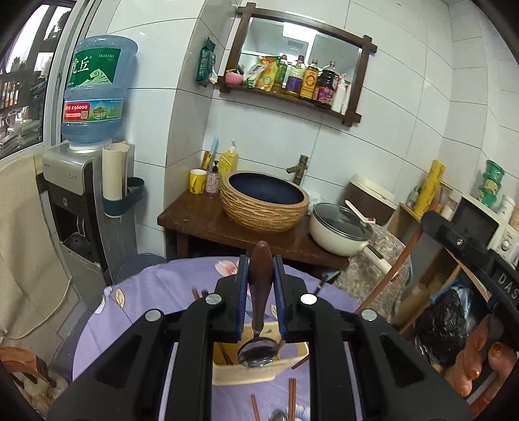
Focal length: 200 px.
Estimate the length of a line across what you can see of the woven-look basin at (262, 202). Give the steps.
Physical size: about 34.1 cm
Edge pixels: (220, 190), (304, 214)
Size in pixels = sqrt((304 - 220)^2 + (214 - 190)^2) = 87 px
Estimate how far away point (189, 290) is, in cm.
44.9
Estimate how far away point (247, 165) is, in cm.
107.3
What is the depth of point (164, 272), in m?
0.466
